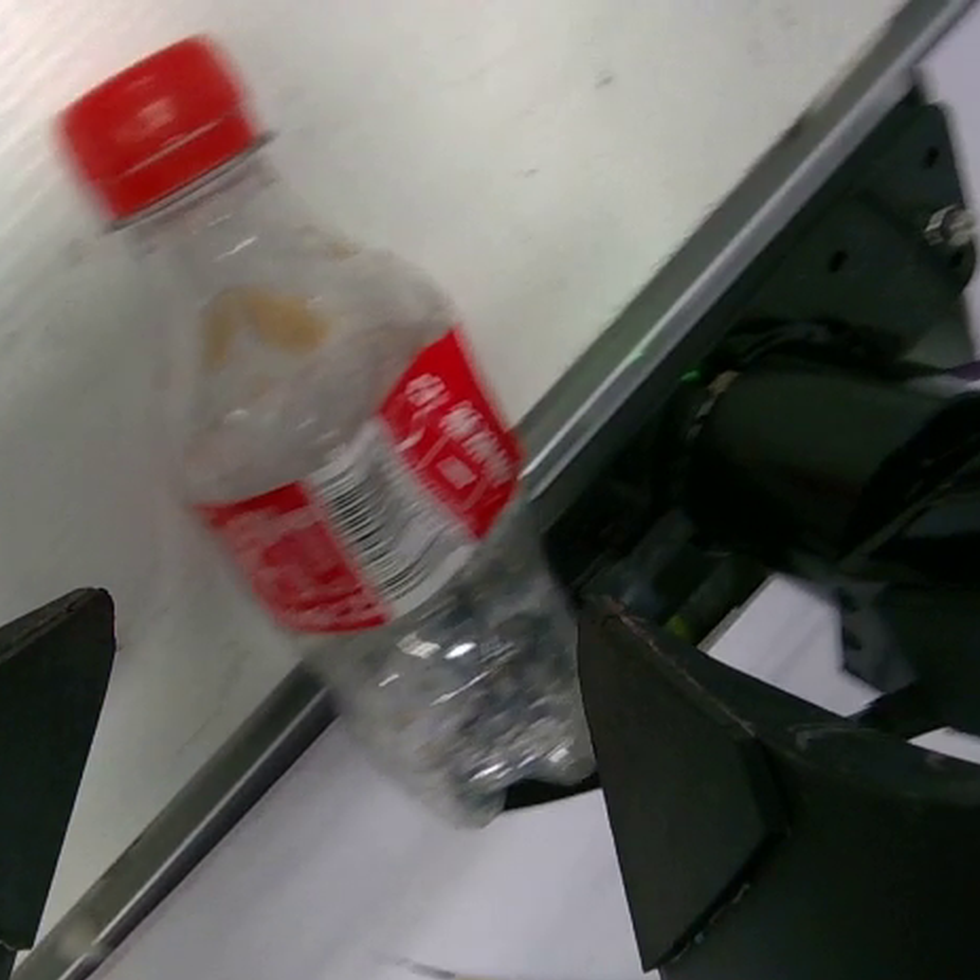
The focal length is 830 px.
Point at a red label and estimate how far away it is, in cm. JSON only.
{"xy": [341, 549], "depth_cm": 13.9}
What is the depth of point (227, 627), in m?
0.201
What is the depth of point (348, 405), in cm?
13.5
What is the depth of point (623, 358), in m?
0.223
